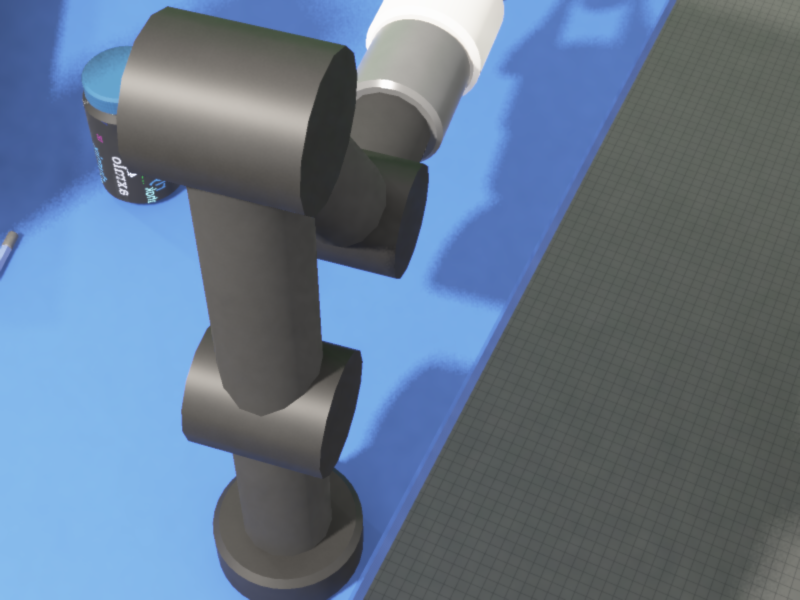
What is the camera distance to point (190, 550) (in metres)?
0.789

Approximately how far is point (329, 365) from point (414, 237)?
140mm

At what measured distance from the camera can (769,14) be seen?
2216mm

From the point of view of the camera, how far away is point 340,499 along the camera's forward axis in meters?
0.772

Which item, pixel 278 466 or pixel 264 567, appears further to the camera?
pixel 264 567

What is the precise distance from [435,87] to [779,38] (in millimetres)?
1567

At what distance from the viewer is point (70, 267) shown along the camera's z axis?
92.2 centimetres

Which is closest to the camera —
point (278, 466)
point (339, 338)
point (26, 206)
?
point (278, 466)

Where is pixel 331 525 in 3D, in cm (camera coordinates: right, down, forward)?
(-4.0, 13.1, 76.1)

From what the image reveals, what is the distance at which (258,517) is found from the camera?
0.720 m

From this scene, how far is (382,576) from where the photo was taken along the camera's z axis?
1.572m

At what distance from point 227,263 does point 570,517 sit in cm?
115.3

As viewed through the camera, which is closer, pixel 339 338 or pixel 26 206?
pixel 339 338

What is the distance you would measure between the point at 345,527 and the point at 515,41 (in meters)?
0.482

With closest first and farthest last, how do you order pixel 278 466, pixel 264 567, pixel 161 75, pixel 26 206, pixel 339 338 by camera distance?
pixel 161 75, pixel 278 466, pixel 264 567, pixel 339 338, pixel 26 206

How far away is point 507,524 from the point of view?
1617 millimetres

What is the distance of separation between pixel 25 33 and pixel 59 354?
331 mm

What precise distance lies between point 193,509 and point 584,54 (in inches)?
19.77

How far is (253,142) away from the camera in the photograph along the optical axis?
1.555 ft

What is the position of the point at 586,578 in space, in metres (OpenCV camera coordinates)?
(0.224, 0.334, 1.574)

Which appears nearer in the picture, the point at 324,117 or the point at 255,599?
the point at 324,117

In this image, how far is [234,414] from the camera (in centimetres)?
63.6

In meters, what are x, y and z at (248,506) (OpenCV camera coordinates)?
(-0.083, 0.113, 0.718)
